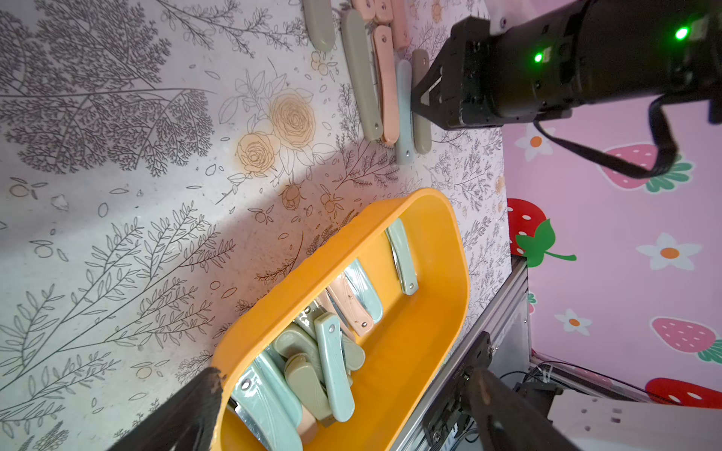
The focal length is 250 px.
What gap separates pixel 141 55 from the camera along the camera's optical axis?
0.470ft

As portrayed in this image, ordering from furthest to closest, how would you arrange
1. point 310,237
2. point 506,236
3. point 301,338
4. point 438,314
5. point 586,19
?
point 506,236, point 438,314, point 310,237, point 301,338, point 586,19

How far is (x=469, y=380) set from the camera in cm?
39.9

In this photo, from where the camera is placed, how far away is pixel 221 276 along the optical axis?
7.14 inches

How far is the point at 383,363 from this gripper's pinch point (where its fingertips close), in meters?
0.19

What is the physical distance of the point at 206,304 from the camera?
0.18m

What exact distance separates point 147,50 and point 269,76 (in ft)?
0.23

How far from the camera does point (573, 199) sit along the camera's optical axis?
455mm

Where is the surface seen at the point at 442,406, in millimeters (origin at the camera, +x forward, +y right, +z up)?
(383, 138, -246)

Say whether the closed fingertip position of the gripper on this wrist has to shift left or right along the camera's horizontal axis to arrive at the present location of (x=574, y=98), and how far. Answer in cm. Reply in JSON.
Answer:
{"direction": "right", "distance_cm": 13.4}

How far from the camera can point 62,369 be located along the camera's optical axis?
0.450 ft

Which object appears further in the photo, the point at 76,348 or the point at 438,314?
the point at 438,314

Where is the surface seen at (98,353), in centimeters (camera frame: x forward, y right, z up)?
(14.6, -14.6, -6.4)

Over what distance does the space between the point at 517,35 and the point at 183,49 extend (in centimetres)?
21.2

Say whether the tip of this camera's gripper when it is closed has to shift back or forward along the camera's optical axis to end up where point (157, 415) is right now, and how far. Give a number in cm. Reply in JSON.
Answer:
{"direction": "back", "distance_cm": 2.7}

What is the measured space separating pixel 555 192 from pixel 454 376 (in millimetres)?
365

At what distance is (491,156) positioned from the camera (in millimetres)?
413

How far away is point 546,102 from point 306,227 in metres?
0.19

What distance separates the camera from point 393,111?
257 mm

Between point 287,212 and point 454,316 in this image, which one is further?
point 454,316

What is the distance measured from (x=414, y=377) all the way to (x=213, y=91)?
11.14 inches

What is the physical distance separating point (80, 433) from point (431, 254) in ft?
0.96

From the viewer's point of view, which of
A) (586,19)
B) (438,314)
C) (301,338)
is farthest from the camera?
(438,314)

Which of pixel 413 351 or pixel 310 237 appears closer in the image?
pixel 310 237

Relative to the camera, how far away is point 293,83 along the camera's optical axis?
0.20m

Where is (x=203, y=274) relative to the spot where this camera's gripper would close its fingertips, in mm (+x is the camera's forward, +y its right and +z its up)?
(79, -102, 25)

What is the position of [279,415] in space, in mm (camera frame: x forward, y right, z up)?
(188, -54, -126)
